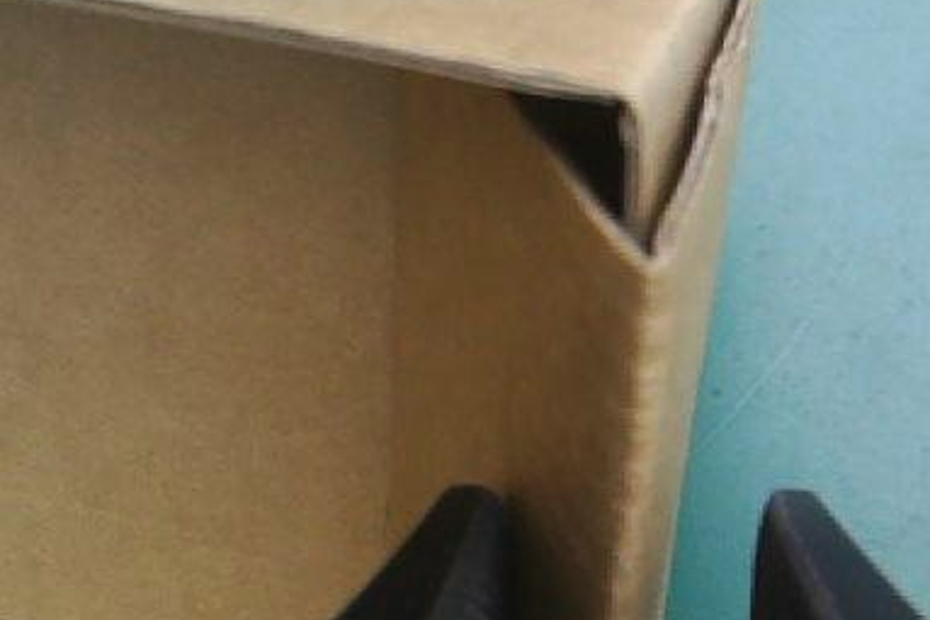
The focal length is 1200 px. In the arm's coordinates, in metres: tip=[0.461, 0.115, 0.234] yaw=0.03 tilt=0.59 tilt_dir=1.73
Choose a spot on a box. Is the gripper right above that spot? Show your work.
Box: at (353, 217)
Spot straight below the gripper: (629, 575)
Offset right in the picture ≈ -0.047 m
Offset up in the picture ≈ 0.051 m
Picture right, in the arm's axes = (cos(yaw), sin(yaw)) = (cos(0.03), sin(0.03)) = (1.000, 0.030)
Picture up, in the arm's axes = (-sin(yaw), cos(yaw)) = (-0.030, 1.000)
Move = offset right × picture right + offset up × picture up = -0.047 × (1.000, 0.030) + 0.051 × (-0.030, 1.000) = (-0.049, 0.050) m
Target = tip + move = (0.461, 0.115) + (-0.049, 0.050) = (0.412, 0.165) m
Length of the move = √((-0.049)² + 0.050²) = 0.070 m
Lined up (within 0.02 m)? 0.070 ≥ 0.02, so no
